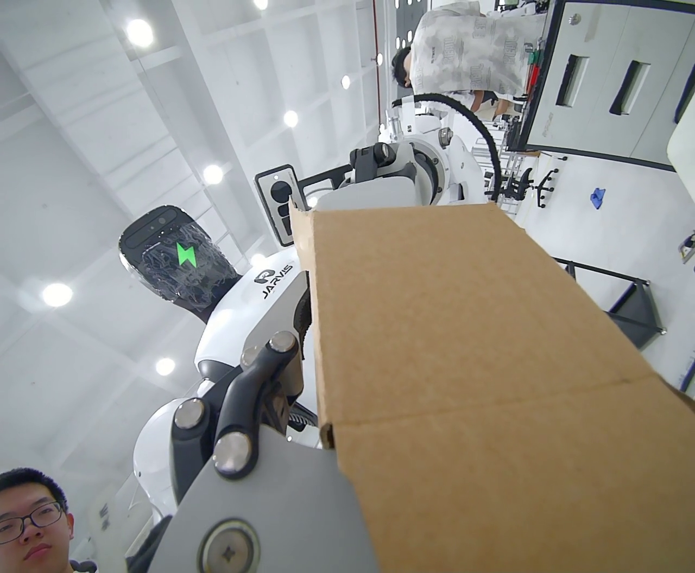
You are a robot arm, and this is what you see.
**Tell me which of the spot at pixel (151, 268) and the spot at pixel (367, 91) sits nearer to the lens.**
spot at pixel (151, 268)

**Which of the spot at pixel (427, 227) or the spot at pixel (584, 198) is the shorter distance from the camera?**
spot at pixel (427, 227)

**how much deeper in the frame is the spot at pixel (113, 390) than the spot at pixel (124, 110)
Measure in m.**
0.65

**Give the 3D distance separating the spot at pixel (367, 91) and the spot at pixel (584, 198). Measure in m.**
5.75

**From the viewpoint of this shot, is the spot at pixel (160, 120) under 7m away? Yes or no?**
Yes

